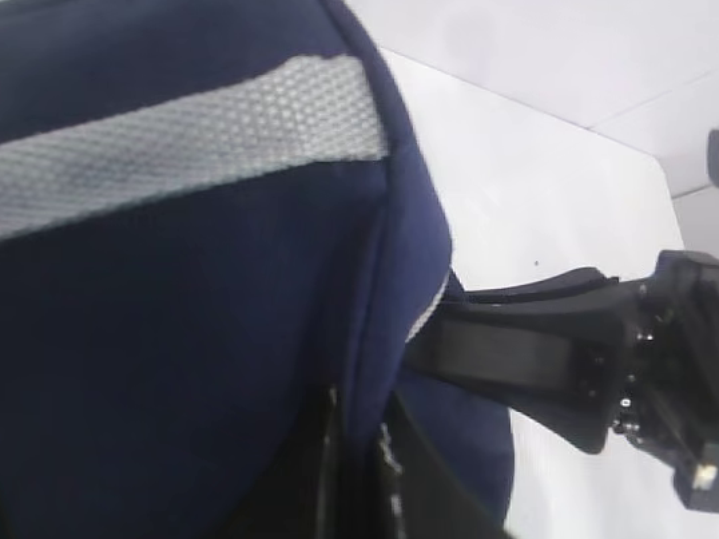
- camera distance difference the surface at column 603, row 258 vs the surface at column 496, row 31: 0.155 m
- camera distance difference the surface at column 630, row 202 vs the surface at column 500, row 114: 0.150 m
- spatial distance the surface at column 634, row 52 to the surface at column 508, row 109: 0.116 m
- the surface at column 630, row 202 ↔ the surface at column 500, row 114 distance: 0.245 m
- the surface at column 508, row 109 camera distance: 0.641 m
